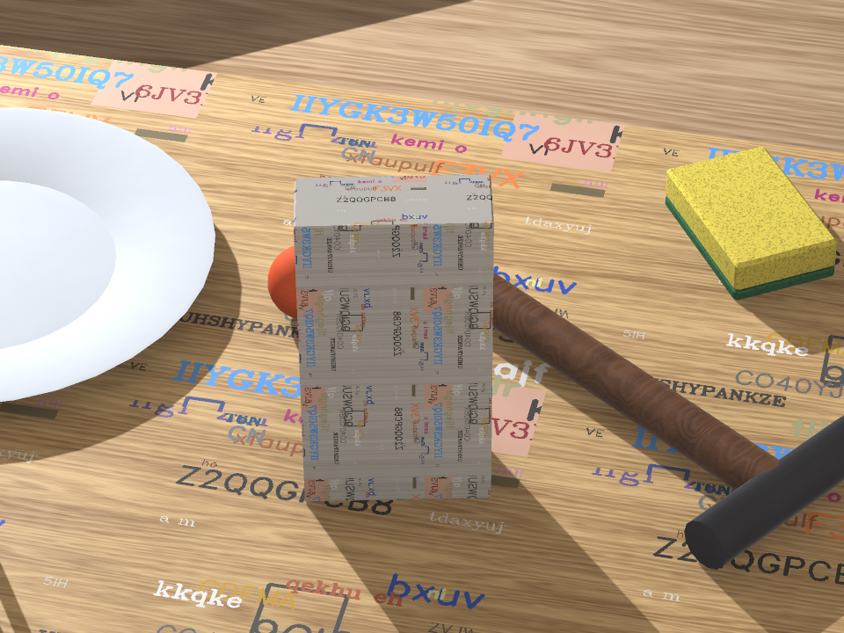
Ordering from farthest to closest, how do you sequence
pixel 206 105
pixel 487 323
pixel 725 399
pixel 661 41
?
1. pixel 661 41
2. pixel 206 105
3. pixel 725 399
4. pixel 487 323

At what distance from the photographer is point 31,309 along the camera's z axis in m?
1.670

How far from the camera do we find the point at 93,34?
11.294ft

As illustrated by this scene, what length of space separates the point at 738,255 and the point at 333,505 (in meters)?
0.269

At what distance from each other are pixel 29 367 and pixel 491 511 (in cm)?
25.6

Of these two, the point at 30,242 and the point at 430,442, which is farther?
the point at 30,242

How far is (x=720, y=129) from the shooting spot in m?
3.303

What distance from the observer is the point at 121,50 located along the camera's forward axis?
3.419 metres

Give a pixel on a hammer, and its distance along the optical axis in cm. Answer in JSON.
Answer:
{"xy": [682, 430], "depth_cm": 156.8}

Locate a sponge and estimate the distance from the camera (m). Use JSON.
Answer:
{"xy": [750, 222], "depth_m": 1.690}

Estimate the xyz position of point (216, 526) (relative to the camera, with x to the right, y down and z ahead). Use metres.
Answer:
(-0.101, 0.103, 1.548)

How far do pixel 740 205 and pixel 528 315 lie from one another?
0.485ft

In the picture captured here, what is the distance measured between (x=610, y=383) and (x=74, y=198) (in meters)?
0.338

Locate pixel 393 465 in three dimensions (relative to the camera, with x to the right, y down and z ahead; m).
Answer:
(-0.014, 0.073, 1.546)

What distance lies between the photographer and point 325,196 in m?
1.467

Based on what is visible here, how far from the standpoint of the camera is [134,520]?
1.552m

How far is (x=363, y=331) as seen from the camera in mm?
1491

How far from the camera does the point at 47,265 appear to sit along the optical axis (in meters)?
1.699

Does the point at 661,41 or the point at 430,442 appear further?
the point at 661,41
